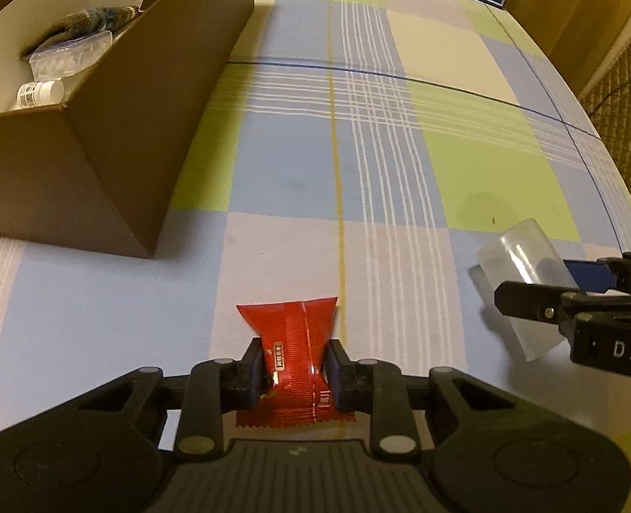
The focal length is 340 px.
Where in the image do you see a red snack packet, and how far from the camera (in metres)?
[295,339], 0.146 metres

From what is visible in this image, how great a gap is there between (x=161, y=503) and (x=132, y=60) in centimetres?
15.4

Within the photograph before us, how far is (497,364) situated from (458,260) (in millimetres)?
72

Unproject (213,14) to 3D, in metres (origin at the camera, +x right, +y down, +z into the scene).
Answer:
(-0.073, -0.179, 0.200)

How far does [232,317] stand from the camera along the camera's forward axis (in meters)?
0.178

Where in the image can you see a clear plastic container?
(72, 58)

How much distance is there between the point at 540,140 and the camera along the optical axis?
29.2 cm

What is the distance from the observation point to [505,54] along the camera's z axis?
1.213 ft

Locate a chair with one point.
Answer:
(629, 108)

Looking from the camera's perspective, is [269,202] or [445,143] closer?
[269,202]

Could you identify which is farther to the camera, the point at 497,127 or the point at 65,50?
the point at 497,127

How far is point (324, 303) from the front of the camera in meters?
0.162

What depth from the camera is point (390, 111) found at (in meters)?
0.270

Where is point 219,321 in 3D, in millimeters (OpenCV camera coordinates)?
(-51, 34, 176)

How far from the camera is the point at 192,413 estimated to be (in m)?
0.070

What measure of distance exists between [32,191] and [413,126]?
0.272m

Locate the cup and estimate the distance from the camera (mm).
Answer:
(518, 274), 170 mm

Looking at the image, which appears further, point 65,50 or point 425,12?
point 425,12

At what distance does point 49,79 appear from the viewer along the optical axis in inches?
8.37

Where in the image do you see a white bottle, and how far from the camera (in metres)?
[42,93], 0.213 metres

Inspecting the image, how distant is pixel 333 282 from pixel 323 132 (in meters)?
0.121

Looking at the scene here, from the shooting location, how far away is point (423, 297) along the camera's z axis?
19.7 cm

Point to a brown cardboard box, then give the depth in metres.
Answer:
[75, 145], 0.097 metres
